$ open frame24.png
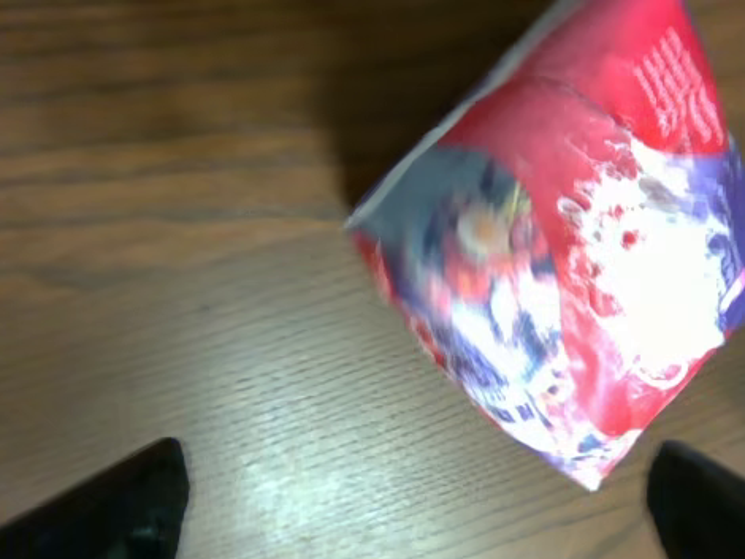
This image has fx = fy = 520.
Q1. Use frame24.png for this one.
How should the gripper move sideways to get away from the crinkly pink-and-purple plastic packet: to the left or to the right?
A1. left

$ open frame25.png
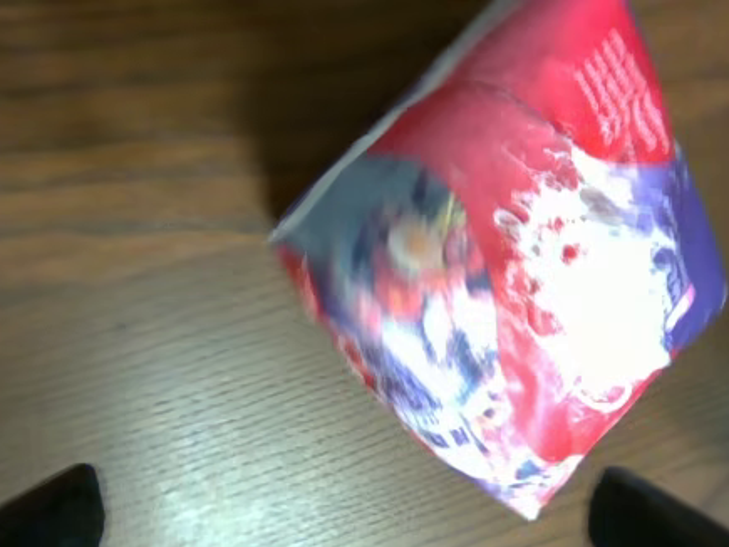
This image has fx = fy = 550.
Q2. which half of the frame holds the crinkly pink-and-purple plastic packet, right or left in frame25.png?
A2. right

